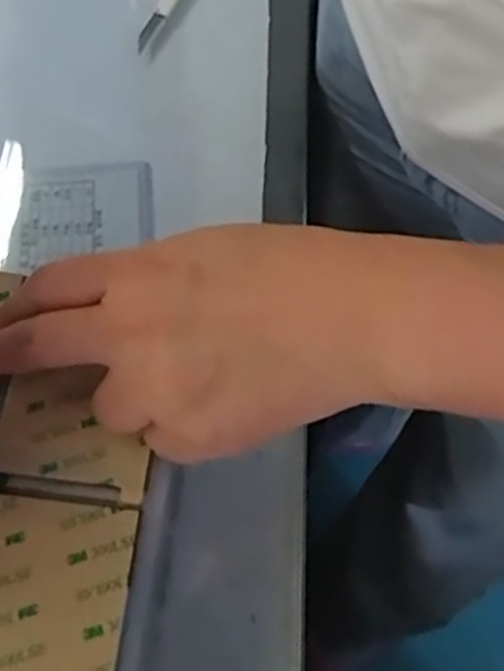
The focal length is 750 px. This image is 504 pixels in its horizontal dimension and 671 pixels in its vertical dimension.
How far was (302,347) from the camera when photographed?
24.3 cm

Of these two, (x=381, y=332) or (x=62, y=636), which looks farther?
(x=62, y=636)

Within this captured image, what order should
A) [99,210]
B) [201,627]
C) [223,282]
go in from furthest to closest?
[99,210] → [201,627] → [223,282]

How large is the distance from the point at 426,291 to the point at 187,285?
0.259 feet

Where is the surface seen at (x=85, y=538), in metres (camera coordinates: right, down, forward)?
(-0.061, 0.074, 0.277)

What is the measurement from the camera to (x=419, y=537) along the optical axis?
63.8 cm

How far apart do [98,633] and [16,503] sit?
0.183ft

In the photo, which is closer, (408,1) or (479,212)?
(408,1)

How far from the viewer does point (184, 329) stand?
250mm

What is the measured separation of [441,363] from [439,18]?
0.14 metres

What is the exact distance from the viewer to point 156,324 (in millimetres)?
251

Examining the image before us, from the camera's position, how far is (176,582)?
366 mm

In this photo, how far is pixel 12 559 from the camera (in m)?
0.27

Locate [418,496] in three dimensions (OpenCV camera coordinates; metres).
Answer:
(0.134, 0.129, 0.612)

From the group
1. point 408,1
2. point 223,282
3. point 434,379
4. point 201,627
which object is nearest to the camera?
point 434,379

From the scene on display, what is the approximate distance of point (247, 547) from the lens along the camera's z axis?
1.210 feet

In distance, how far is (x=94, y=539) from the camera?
277mm

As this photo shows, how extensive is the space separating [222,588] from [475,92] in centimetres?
24.9

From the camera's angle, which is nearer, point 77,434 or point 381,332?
point 381,332

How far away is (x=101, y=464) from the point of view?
0.942ft

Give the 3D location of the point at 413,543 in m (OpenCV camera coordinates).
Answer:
(0.136, 0.175, 0.643)

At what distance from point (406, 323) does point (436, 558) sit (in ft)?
1.55

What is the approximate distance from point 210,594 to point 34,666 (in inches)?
4.57
